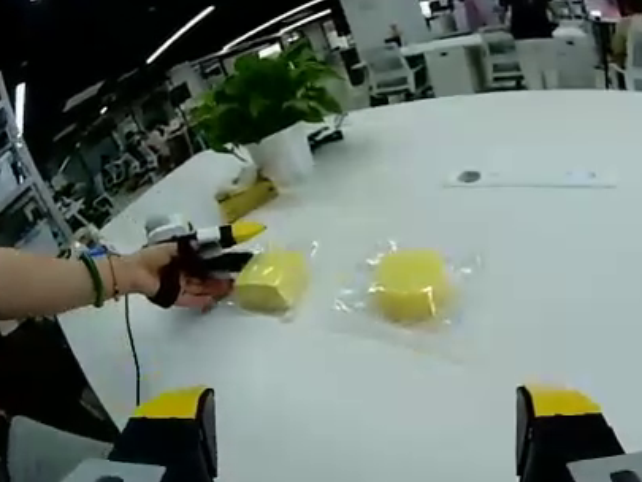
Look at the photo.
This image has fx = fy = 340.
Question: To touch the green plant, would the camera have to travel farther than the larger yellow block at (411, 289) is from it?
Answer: Yes.

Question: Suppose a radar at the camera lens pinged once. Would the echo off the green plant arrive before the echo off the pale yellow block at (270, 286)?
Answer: No.

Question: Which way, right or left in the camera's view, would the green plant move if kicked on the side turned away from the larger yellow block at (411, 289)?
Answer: Right.

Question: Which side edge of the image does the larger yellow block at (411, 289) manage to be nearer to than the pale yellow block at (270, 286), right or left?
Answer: Right.

